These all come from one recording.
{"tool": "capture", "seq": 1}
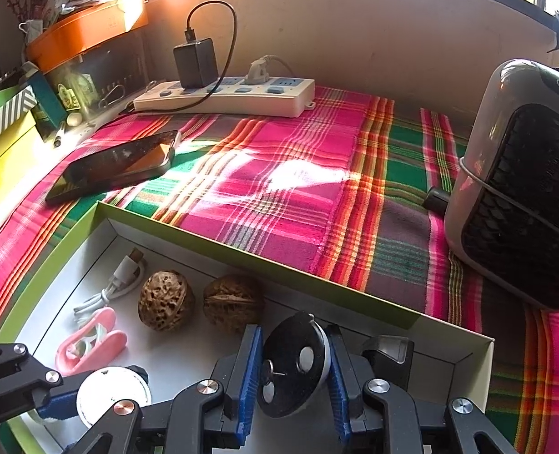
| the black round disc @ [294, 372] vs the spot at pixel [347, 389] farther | black round disc @ [294, 372] |
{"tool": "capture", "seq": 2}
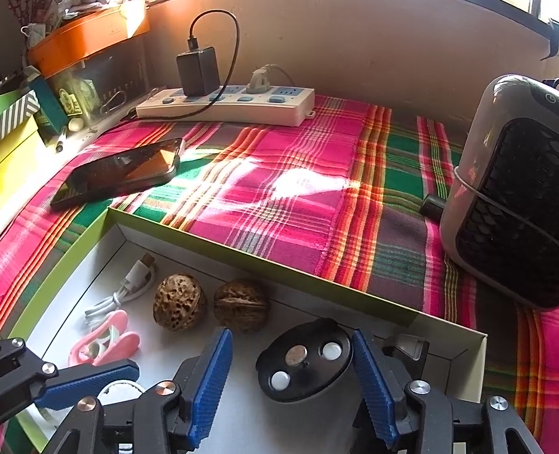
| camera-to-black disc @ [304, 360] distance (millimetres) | 110 |
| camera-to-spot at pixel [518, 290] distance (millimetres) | 125 |
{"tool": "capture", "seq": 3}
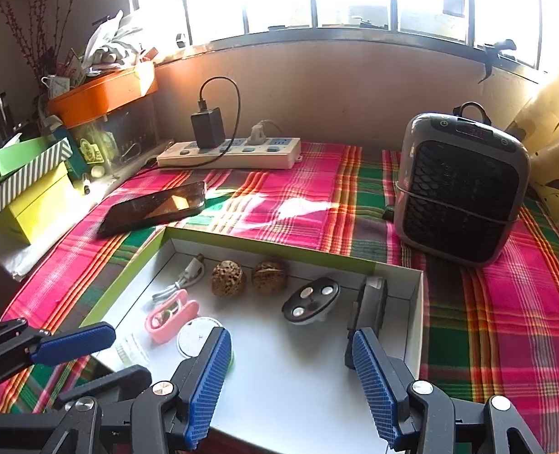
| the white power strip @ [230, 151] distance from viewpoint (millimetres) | 434 |
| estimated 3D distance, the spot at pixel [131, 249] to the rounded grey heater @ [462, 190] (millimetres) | 347 |
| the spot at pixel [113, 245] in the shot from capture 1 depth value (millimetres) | 179 |
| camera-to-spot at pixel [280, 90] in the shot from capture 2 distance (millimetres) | 326 |
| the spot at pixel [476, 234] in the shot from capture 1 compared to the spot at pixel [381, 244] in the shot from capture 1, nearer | spot at pixel [476, 234] in the shot from capture 1 |
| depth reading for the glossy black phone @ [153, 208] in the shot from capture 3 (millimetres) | 348 |
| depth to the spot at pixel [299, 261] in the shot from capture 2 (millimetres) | 172 |
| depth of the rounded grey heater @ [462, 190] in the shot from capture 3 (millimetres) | 192 |
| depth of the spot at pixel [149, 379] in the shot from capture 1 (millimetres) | 116 |
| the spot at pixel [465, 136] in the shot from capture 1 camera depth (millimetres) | 272 |
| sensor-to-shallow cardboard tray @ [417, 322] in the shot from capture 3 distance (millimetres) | 161 |
